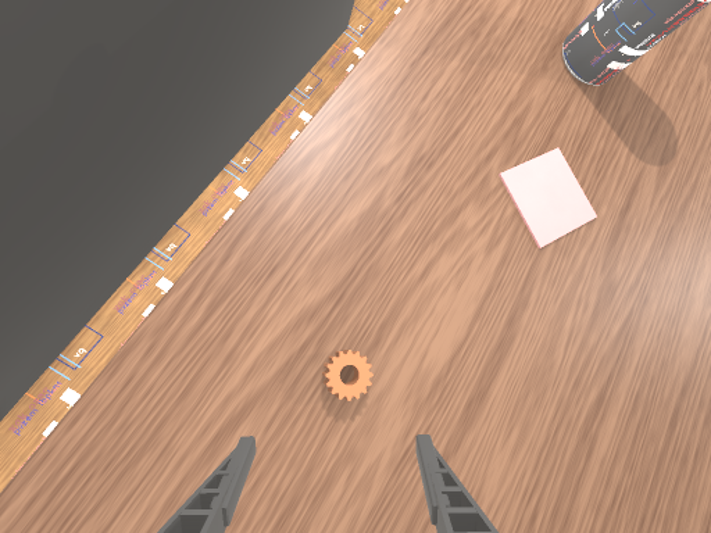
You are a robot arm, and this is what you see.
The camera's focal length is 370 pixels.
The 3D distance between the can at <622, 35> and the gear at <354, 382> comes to 40 cm.
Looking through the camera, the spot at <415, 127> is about 33 cm away.
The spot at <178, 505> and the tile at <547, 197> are 39 cm apart.
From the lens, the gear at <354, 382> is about 26 cm away.
